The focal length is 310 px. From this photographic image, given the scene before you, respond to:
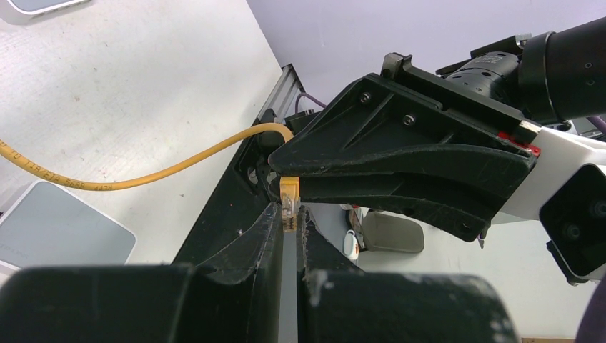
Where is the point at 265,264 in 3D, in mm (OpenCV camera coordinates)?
(-9, 22, 78)

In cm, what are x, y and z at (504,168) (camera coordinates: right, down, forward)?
(9.5, -0.3, 14.3)

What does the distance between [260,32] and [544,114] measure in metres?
0.62

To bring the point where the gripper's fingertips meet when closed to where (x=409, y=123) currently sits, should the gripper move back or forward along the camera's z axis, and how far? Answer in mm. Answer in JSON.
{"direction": "forward", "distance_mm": 19}

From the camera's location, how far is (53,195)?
0.25 meters

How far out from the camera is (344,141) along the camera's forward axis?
0.538 feet

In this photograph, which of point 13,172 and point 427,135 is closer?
point 427,135

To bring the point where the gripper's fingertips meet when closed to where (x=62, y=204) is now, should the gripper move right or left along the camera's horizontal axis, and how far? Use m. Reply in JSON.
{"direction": "left", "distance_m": 0.195}

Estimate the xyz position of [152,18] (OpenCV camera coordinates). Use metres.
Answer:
(-0.202, -0.213, 0.415)

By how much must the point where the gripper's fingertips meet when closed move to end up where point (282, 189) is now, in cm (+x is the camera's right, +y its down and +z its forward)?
(-0.4, -1.0, 0.1)

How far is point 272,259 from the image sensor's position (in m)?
0.09

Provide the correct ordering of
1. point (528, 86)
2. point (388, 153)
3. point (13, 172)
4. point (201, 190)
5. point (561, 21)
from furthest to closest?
point (561, 21)
point (201, 190)
point (13, 172)
point (528, 86)
point (388, 153)

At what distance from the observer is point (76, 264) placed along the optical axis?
256 mm

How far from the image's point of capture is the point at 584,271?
14.2cm

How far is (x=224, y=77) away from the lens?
537mm

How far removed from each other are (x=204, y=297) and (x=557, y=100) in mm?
229

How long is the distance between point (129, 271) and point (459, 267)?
2788 millimetres

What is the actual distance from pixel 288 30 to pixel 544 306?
8.071 ft

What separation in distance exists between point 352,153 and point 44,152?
0.911 ft

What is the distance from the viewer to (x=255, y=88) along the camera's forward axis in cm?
62.4

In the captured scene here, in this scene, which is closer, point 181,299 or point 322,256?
point 181,299

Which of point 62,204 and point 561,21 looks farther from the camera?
point 561,21

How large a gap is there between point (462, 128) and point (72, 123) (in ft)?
1.10

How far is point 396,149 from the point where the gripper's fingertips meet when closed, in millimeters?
60

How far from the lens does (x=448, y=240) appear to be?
259.4 cm

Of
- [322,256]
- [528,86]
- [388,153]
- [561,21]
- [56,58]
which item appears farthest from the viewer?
[561,21]

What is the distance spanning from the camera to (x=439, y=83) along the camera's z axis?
0.17 m
